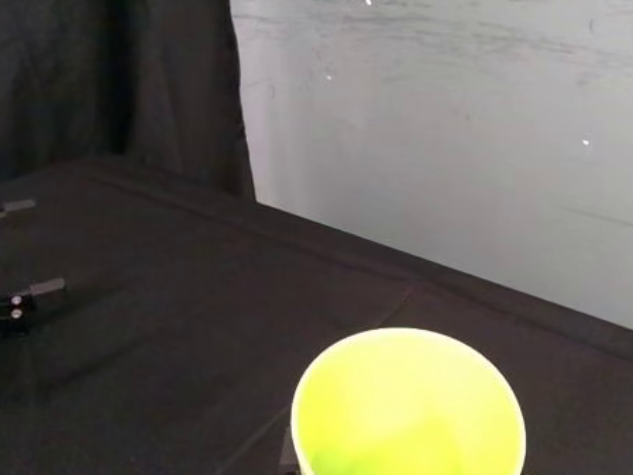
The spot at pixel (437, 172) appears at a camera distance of 797 mm.
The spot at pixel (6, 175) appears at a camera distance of 791 mm.
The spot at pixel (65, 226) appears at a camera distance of 655 mm.
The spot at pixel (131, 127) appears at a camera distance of 903 mm.
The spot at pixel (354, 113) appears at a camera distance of 864 mm.
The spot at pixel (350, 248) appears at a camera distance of 552 mm.
